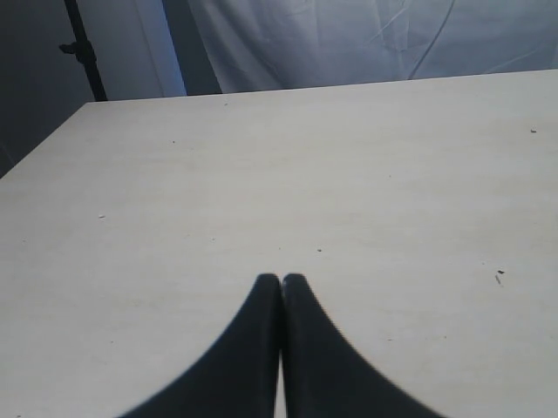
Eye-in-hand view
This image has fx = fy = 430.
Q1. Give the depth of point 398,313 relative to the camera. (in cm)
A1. 30.7

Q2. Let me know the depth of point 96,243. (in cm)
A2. 40.9

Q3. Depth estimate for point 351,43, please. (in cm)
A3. 77.3

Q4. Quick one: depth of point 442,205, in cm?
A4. 39.7

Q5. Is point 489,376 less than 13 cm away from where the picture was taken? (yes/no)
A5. no

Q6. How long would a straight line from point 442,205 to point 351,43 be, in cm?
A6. 46.8

